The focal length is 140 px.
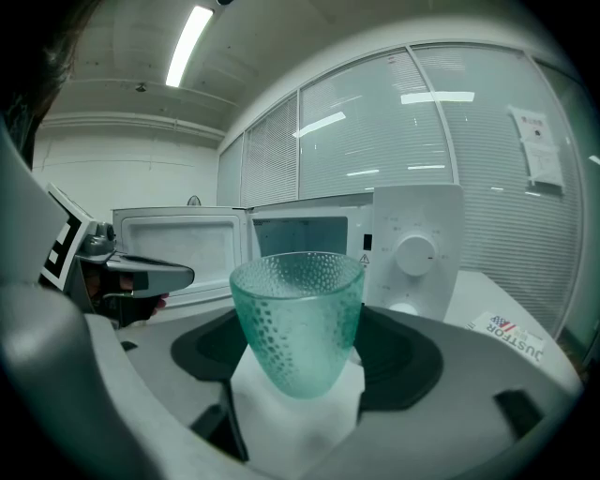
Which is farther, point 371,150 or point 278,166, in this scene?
point 278,166

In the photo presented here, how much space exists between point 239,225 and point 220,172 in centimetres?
275.6

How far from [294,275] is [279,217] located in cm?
22.2

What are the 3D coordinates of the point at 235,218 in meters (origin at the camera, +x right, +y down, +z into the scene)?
(-0.174, -0.053, 0.361)

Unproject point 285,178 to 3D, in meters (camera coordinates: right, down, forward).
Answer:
(-0.138, -0.560, 1.262)

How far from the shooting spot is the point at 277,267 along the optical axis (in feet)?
0.33

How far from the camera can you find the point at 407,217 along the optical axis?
0.399ft

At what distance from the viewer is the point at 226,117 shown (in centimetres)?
218.9

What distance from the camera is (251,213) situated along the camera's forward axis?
386mm

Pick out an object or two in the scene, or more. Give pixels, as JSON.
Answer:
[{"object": "cup", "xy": [298, 314]}]

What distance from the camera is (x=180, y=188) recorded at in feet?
6.95

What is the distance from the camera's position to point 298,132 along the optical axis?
1.12 m

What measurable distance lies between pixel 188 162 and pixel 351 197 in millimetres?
3305

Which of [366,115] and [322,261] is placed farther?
[366,115]

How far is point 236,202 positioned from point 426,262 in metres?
2.20

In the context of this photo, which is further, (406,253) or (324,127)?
(324,127)

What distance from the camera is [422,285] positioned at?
0.11 m

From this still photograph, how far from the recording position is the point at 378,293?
147 millimetres
